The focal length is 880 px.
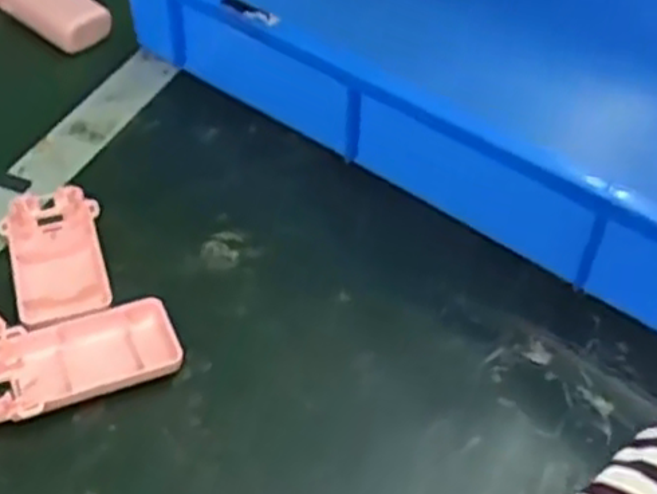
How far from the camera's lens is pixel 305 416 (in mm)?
410

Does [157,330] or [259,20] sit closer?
[157,330]

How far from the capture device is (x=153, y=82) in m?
0.60

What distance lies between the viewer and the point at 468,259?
490 millimetres

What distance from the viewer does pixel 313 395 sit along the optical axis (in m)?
0.42

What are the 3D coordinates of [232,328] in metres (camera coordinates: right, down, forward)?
(-0.048, 0.041, 0.445)

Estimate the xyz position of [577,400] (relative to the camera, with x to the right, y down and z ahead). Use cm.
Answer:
(11.6, 7.2, 42.7)

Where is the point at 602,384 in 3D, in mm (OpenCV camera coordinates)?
(129, 65, 431)

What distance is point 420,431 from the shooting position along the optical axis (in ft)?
1.36

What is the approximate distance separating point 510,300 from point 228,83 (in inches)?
9.34

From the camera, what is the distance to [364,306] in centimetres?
46.7

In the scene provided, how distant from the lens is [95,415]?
40.6 cm

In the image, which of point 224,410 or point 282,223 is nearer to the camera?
point 224,410

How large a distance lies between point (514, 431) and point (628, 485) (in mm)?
114

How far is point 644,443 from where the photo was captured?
32.1 centimetres

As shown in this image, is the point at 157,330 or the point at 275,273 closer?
the point at 157,330

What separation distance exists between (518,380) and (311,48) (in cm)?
20.6

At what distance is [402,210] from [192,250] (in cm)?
12.5

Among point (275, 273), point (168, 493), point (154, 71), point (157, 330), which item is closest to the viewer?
point (168, 493)

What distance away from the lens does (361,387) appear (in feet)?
1.40

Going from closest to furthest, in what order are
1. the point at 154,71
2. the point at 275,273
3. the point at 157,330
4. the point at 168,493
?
the point at 168,493, the point at 157,330, the point at 275,273, the point at 154,71

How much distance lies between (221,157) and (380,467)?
0.23 meters

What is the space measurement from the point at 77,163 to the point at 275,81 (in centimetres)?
13.0
